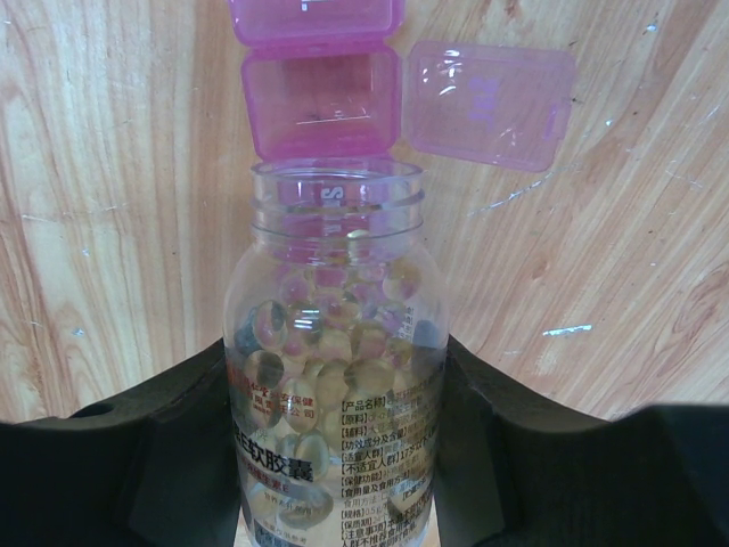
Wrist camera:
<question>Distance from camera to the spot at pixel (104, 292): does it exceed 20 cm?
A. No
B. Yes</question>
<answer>A</answer>
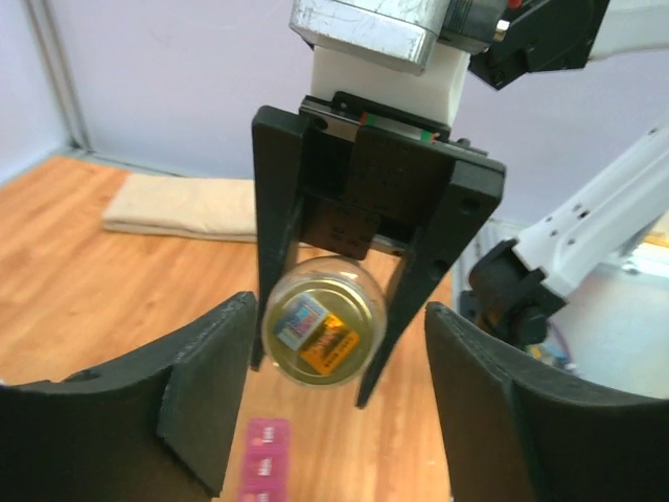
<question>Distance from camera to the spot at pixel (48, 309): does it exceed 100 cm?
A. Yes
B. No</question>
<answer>B</answer>
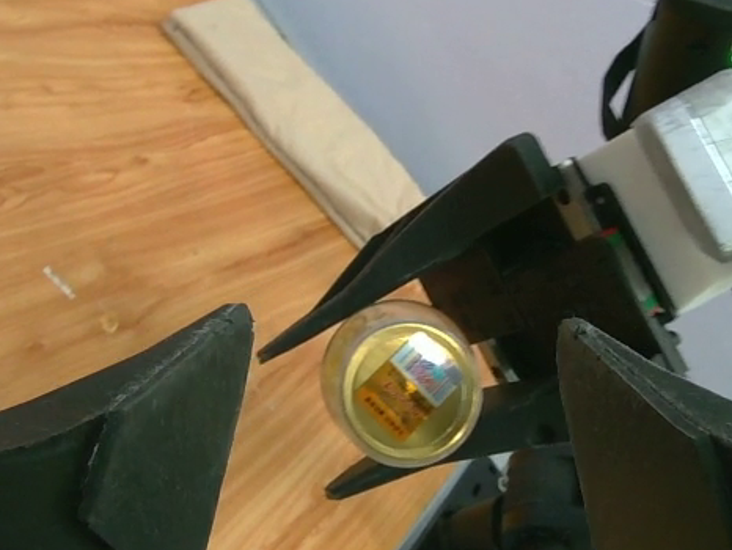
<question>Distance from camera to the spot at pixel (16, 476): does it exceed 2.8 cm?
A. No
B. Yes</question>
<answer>B</answer>
